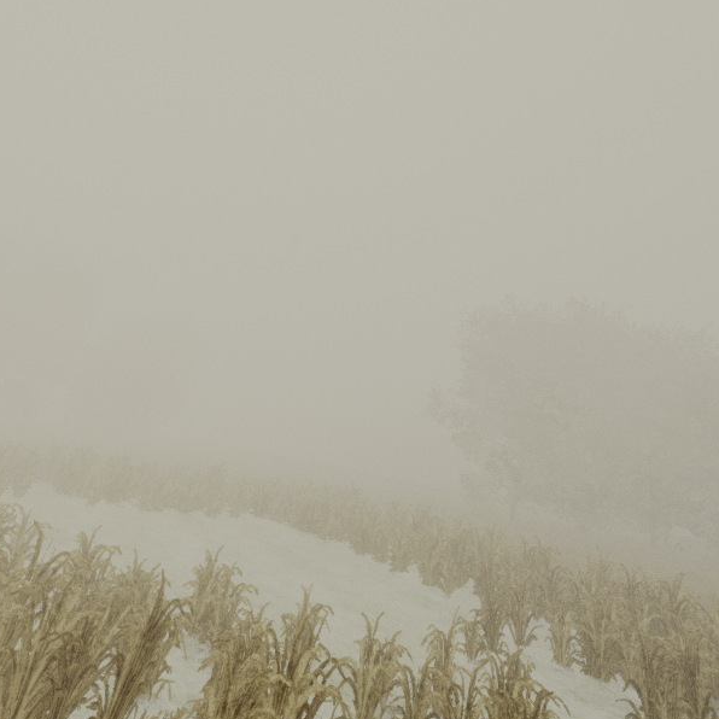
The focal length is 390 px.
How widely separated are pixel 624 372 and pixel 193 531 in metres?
31.2

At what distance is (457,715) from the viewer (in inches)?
187

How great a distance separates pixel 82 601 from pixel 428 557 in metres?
9.58

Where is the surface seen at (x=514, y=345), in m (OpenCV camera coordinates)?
(10.98, -0.91, 27.63)

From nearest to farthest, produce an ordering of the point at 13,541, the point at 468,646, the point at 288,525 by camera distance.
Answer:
1. the point at 468,646
2. the point at 13,541
3. the point at 288,525

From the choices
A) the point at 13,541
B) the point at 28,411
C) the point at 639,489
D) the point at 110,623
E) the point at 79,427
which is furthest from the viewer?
the point at 79,427

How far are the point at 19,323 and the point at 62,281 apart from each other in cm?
569

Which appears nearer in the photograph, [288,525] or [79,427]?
[288,525]

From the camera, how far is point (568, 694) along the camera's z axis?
7.94m

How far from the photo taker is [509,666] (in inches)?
211

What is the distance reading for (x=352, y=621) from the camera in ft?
33.1

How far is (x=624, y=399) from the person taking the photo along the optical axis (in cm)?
2901

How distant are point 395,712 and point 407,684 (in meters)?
1.04

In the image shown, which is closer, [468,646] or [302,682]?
[302,682]

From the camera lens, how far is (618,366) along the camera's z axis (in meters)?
28.1

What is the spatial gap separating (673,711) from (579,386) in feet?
89.9

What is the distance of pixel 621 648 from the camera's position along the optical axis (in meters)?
8.28

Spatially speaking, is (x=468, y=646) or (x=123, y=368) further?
(x=123, y=368)
